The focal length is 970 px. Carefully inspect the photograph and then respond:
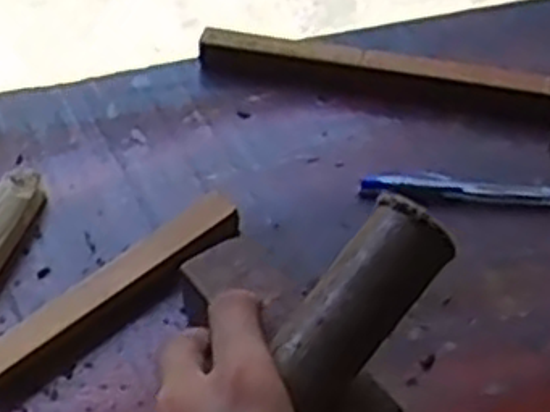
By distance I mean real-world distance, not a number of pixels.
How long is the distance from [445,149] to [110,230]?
0.200 m

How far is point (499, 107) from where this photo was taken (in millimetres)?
566

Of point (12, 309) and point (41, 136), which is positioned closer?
point (12, 309)

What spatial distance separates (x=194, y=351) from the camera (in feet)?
1.193

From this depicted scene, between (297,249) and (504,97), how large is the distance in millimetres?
158

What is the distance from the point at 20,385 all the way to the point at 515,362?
23.1 centimetres

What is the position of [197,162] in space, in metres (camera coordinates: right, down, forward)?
(-0.043, -0.024, 0.537)

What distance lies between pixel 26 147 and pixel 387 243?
0.267m

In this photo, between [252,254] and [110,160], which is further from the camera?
[110,160]

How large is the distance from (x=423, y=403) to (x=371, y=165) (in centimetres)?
15.9

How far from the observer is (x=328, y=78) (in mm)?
581

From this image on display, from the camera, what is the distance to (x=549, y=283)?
1.597 ft

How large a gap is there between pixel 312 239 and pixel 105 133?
0.467ft

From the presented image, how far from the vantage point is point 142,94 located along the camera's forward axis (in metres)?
0.580

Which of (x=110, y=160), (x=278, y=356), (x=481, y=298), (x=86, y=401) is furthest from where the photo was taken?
(x=110, y=160)

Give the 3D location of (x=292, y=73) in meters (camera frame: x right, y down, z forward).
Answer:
(0.010, -0.079, 0.584)

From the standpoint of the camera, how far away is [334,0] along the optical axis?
2450 millimetres

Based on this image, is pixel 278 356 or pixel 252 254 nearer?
pixel 278 356

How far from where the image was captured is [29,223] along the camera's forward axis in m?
0.504

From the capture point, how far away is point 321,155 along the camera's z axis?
1.783 feet

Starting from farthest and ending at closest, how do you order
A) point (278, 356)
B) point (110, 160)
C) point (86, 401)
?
point (110, 160), point (86, 401), point (278, 356)

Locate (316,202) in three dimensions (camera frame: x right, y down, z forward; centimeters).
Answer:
(2.2, -0.2, 51.9)

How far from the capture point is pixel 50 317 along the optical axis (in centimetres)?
44.9
